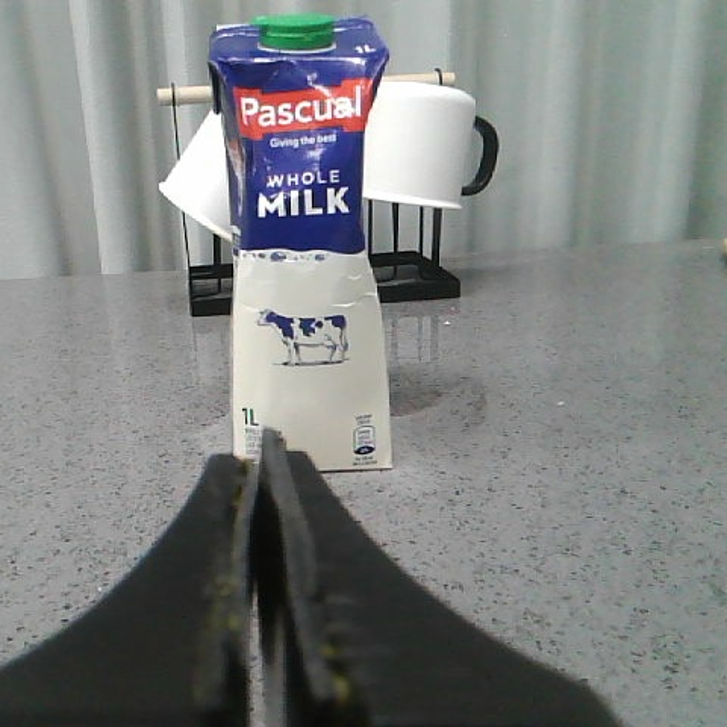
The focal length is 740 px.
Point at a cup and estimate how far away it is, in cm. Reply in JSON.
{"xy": [421, 124], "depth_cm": 54.8}
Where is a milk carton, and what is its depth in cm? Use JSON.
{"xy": [296, 76], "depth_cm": 29.2}
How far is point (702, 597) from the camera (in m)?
0.25
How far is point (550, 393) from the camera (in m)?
0.42
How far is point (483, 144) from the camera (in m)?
0.61
